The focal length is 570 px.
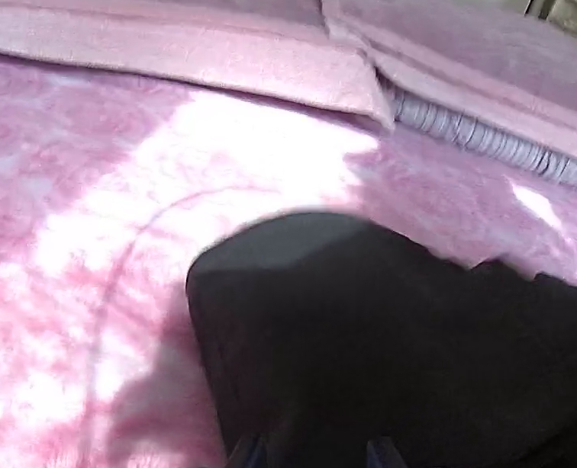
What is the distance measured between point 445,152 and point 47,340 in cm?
68.8

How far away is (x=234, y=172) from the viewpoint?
19.91 inches

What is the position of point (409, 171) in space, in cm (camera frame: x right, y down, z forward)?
(14.4, -7.6, 67.3)

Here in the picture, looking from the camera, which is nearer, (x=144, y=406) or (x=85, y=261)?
(x=144, y=406)

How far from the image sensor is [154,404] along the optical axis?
229mm

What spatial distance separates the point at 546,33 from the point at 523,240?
60.3 centimetres

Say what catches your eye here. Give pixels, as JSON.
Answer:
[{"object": "black garment", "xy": [409, 341]}]

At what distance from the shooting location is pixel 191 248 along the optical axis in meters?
0.366

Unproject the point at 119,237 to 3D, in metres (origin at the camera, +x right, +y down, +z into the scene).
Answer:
(-0.107, 0.000, 0.351)

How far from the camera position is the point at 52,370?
22.6 cm

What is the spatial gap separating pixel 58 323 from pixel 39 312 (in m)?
0.013

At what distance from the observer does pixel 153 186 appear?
433 millimetres

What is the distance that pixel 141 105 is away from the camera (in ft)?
1.915

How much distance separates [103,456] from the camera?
0.641 feet

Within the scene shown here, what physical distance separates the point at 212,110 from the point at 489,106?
0.432 metres

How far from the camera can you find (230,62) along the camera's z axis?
2.146ft

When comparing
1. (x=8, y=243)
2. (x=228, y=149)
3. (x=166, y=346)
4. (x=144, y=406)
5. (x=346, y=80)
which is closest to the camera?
(x=144, y=406)

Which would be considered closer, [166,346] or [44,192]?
[166,346]
